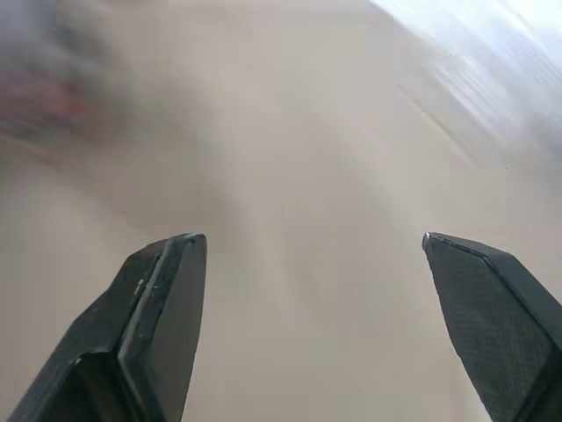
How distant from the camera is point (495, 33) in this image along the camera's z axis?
1.778ft

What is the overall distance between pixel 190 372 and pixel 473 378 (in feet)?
0.209

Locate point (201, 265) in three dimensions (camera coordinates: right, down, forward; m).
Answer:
(-0.022, 0.014, 0.094)

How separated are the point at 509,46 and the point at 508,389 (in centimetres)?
61.6

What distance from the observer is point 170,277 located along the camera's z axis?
0.225 ft

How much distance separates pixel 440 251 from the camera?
0.308 ft

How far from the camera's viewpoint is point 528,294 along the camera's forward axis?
6.4 cm

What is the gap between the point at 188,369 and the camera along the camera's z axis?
0.246ft

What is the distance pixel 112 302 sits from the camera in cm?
6.2

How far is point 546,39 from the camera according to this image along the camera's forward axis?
1.653 feet

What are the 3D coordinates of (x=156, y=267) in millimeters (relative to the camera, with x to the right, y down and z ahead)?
(-26, 11, 70)

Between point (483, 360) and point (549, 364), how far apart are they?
0.057 ft

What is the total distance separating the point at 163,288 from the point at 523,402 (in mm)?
69

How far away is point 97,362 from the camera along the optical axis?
0.054m

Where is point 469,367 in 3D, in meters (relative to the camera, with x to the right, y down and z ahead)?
(0.043, 0.036, 0.078)

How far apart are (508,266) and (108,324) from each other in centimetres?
7.9

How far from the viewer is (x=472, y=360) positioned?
0.076m

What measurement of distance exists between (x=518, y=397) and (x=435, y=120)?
18.17 inches
